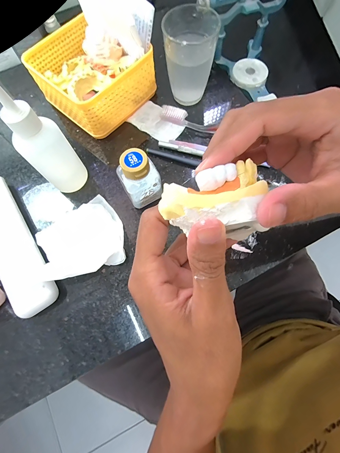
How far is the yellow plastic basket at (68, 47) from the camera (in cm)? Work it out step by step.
Edges: (58, 29), (135, 112)
Real size ≈ 16.2 cm
Size in pixels = √((135 − 58)² + (112 − 29)²) = 113 px
Focal length ≈ 230 px
Depth = focal length × real size / size in pixels = 230 × 16.2 / 113 = 33.0 cm
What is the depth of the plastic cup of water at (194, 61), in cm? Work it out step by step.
Edges: (196, 3), (175, 101)
Real size ≈ 13.6 cm
Size in pixels = √((196 − 175)² + (101 − 3)²) = 100 px
Depth = focal length × real size / size in pixels = 230 × 13.6 / 100 = 31.3 cm
